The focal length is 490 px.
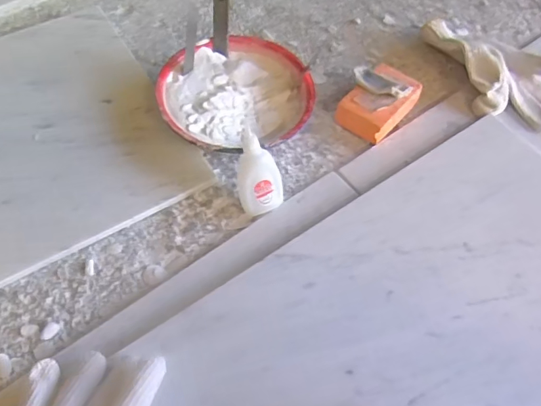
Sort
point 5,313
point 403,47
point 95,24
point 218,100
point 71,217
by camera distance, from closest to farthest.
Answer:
point 5,313, point 71,217, point 218,100, point 95,24, point 403,47

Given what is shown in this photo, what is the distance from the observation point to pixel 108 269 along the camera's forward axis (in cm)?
45.3

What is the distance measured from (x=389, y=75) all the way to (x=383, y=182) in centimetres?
13.7

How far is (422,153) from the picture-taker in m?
0.54

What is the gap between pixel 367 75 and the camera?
0.56m

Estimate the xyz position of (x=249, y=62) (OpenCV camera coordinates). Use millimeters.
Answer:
(-25, -160, 560)

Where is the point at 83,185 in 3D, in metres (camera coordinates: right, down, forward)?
(-0.188, -0.018, 0.486)

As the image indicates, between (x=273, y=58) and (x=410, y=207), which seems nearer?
(x=410, y=207)

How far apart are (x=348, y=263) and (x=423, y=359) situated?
10.2 cm

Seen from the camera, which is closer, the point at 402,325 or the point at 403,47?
the point at 402,325

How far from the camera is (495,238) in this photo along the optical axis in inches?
19.31

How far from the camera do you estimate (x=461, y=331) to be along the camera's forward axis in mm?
436

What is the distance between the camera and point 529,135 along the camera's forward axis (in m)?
0.57

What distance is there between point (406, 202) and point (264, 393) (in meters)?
0.23

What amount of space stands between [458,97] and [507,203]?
0.15 m

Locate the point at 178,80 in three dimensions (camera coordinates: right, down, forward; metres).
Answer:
(-0.099, -0.132, 0.525)

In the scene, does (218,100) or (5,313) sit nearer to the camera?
(5,313)

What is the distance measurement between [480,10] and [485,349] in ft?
1.59

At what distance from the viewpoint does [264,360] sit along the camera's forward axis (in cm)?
40.7

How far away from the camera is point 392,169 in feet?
1.74

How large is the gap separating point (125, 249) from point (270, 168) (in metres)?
0.16

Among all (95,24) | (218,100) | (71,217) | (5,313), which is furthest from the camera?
(95,24)

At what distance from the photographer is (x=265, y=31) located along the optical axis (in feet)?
2.09
